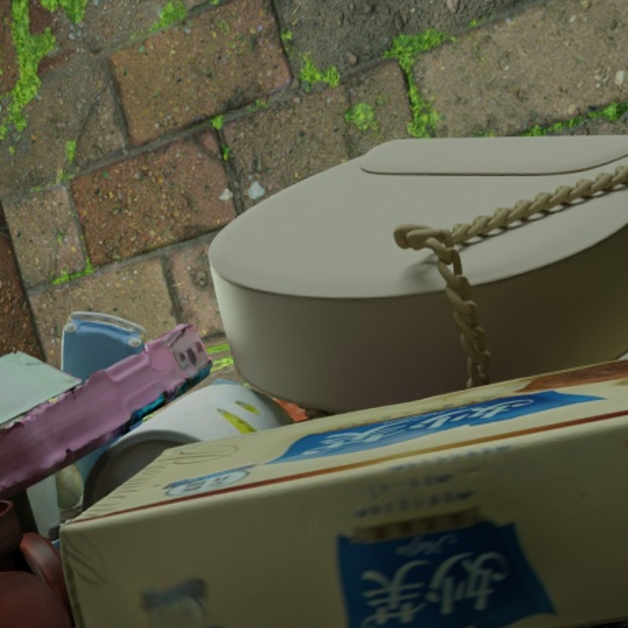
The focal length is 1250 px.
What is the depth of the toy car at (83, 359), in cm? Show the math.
Edges: (142, 328), (81, 480)
Physical size ≈ 11.3 cm
Size in pixels = √((142 − 81)² + (480 − 328)²) = 164 px
Depth = focal length × physical size / size in pixels = 1250 × 11.3 / 164 = 86.1 cm
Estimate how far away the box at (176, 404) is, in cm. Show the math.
Edges: (48, 532), (227, 378)
Physical size ≈ 14.9 cm
Size in pixels = √((227 − 48)² + (532 − 378)²) = 236 px
Depth = focal length × physical size / size in pixels = 1250 × 14.9 / 236 = 78.9 cm
